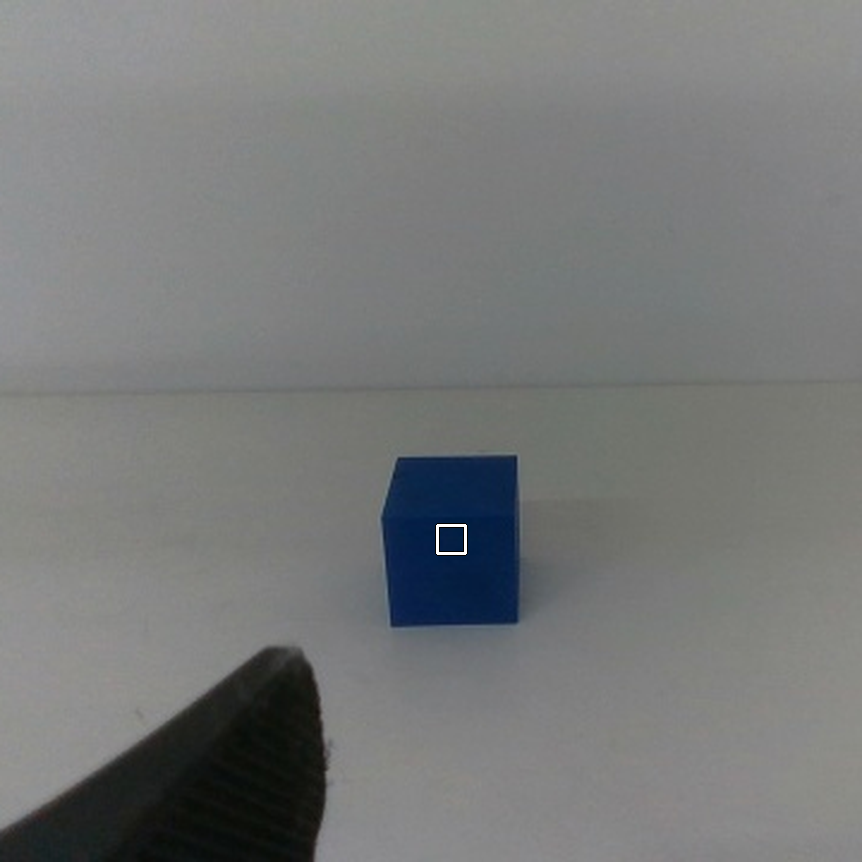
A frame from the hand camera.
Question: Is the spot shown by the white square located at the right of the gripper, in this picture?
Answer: No.

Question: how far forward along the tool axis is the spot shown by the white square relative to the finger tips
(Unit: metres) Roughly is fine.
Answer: Around 0.27 m.

